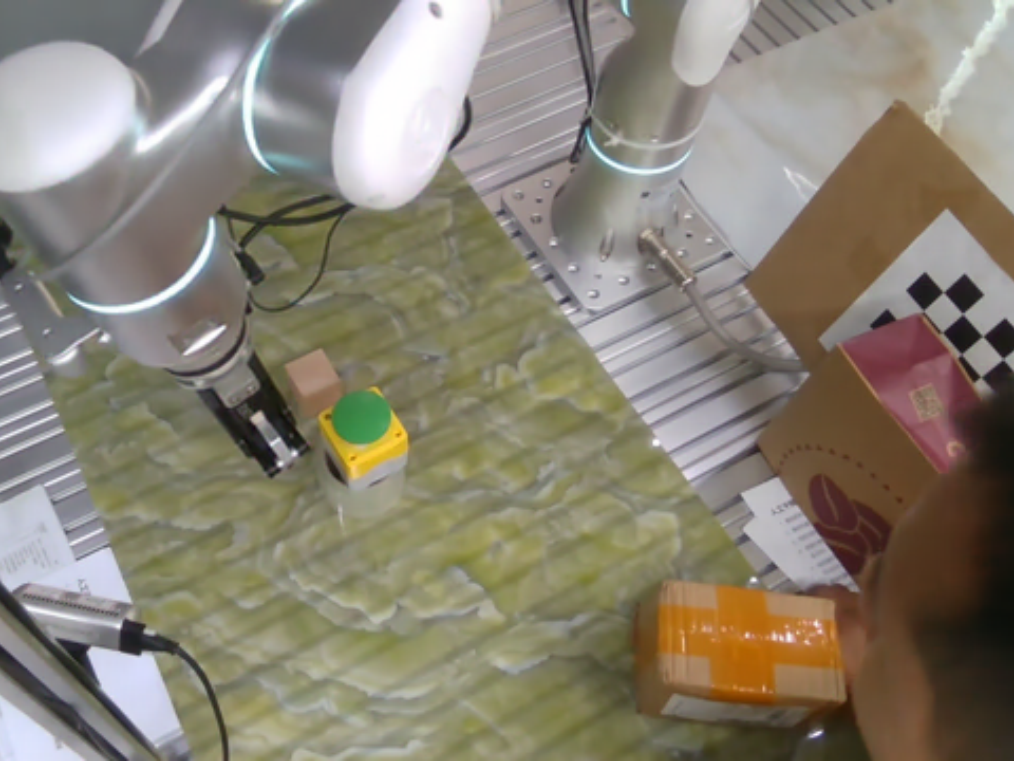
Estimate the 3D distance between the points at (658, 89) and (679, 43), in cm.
7.1
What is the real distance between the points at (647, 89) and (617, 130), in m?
0.07
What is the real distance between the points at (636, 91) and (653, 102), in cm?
2.1
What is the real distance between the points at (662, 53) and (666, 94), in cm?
5.1
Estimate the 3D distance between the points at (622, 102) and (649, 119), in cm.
3.5
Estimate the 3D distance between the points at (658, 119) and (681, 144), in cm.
6.1
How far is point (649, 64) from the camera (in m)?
0.99
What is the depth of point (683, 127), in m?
1.06
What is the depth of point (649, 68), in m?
1.00
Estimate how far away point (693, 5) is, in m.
0.91
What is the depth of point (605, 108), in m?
1.08
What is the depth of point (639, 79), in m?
1.01
